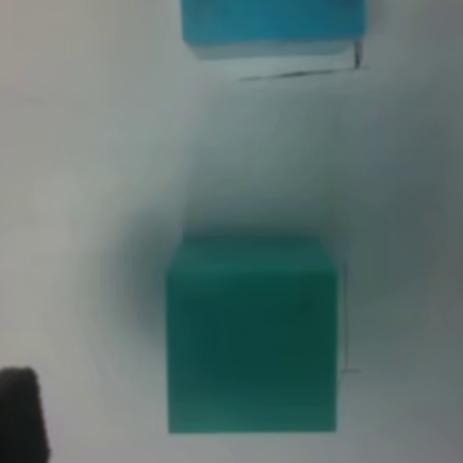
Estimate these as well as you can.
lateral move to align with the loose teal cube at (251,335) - Left 0.2 centimeters
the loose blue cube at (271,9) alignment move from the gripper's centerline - Right 0.3 centimeters, up 6.4 centimeters
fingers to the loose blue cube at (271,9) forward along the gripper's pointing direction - 4.6 centimeters
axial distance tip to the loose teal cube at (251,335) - 2.7 centimeters
